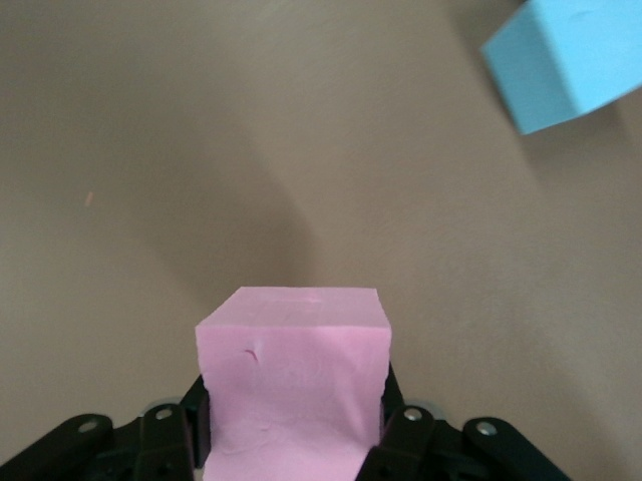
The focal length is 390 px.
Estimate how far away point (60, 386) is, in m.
0.269
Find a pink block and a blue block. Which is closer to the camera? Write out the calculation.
Pink block: at (295, 358), depth ≈ 12.2 cm
Blue block: at (565, 57), depth ≈ 18.4 cm
Depths: 12.2 < 18.4
Answer: pink block
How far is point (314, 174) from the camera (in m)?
0.249
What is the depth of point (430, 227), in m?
0.250
